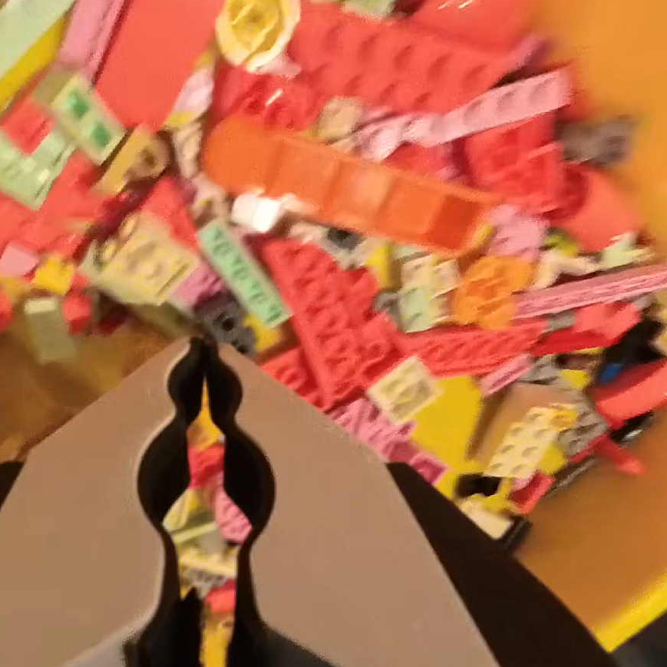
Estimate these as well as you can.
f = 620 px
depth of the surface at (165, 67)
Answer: About 12.8cm.
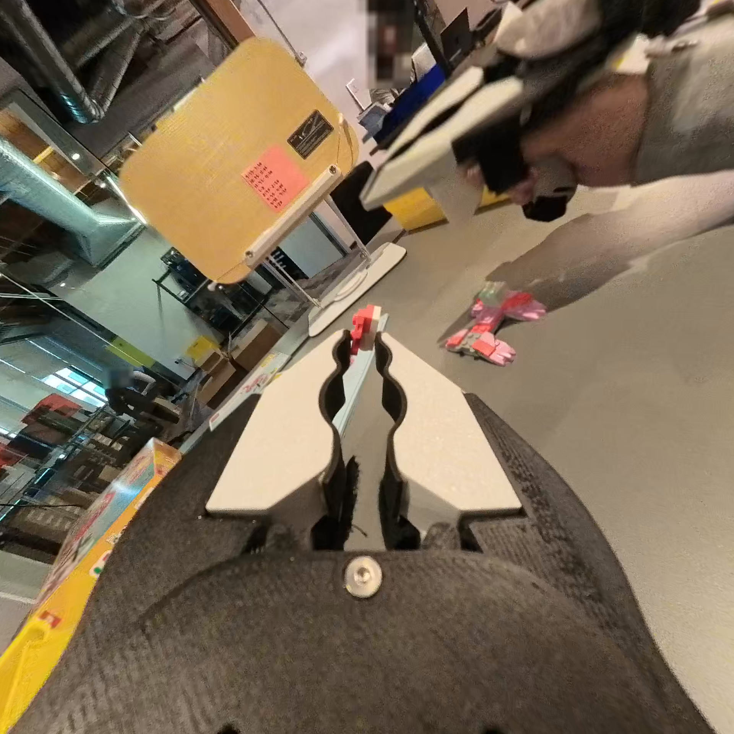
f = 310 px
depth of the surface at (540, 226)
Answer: About 30.4cm.
